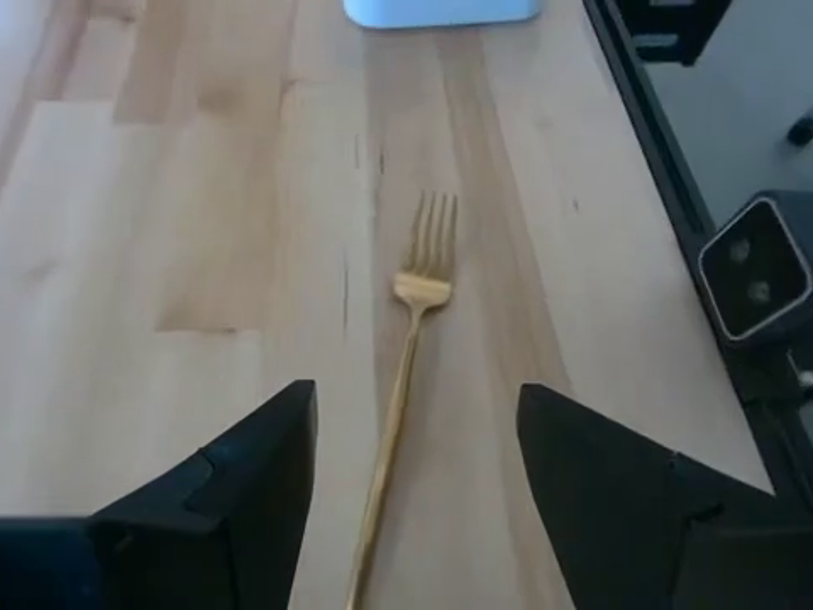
The gold fork lies ahead of the gripper tips, along the gripper axis, by thirteen centimetres.
Aligning the TCP with the gold fork requires a shift to the right.
